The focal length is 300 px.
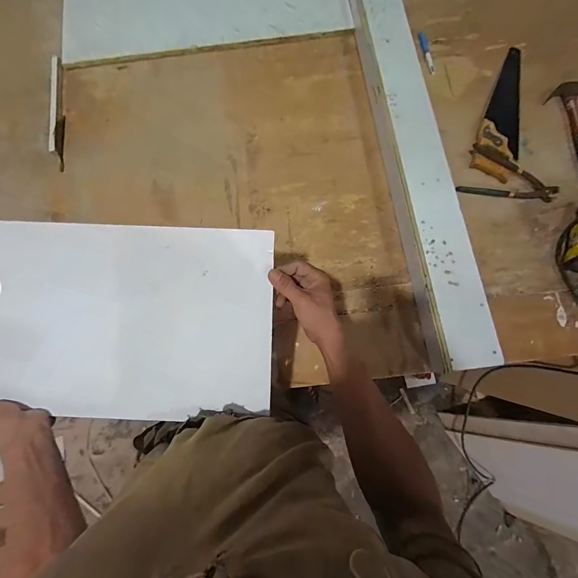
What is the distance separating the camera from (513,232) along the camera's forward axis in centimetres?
67.7

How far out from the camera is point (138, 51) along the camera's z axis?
32.11 inches

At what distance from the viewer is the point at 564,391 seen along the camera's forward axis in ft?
3.333

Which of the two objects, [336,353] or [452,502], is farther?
[452,502]

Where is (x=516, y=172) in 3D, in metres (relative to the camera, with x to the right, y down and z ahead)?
(0.535, -0.274, 0.702)

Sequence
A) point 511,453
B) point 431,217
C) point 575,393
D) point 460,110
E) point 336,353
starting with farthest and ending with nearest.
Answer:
point 511,453 → point 575,393 → point 460,110 → point 431,217 → point 336,353

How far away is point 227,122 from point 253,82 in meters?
0.130

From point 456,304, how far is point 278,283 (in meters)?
0.461

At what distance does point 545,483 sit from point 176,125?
185.2 cm

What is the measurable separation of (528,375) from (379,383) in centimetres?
55.8

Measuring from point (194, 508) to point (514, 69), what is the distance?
1193mm

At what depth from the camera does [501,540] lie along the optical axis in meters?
1.199

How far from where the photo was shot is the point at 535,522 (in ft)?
4.210

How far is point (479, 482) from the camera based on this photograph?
48.65 inches

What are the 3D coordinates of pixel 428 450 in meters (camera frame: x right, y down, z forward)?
(0.626, 0.723, 1.337)

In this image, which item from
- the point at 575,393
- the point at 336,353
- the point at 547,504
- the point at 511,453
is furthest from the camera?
the point at 511,453

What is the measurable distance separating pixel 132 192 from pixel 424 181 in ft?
2.331

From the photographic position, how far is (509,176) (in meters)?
0.710

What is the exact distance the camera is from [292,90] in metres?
0.795

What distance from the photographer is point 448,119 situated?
0.761 meters

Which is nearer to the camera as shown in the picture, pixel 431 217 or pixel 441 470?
pixel 431 217

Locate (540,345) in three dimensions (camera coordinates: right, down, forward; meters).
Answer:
(0.545, 0.123, 0.648)

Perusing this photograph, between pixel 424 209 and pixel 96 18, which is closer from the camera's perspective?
pixel 424 209
